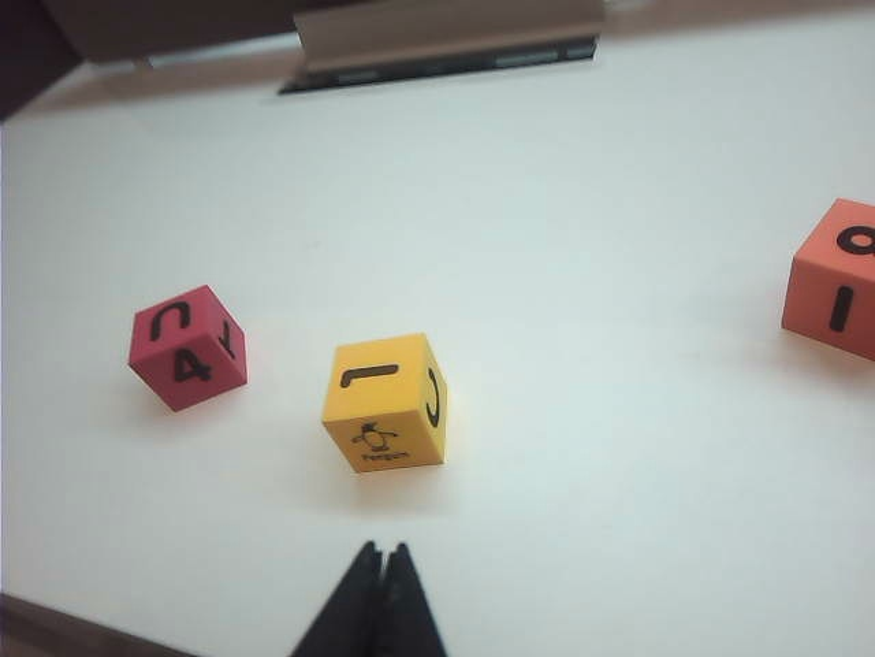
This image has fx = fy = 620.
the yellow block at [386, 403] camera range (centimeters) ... 30.2
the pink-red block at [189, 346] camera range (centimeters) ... 37.8
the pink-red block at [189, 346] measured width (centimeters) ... 7.2
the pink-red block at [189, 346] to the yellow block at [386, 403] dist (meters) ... 0.150
